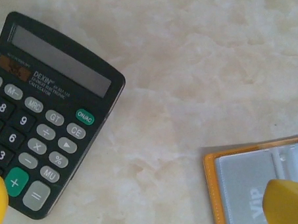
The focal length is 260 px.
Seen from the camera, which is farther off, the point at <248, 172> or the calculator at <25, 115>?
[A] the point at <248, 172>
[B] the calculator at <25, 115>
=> A
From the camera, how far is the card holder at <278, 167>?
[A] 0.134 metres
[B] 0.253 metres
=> B
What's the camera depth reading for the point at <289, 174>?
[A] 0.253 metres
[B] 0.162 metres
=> A
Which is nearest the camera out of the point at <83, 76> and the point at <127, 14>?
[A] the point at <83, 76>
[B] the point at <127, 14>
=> A
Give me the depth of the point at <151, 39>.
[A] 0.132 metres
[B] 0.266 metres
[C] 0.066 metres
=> B
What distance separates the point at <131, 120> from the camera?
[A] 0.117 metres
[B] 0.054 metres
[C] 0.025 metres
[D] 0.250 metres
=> D
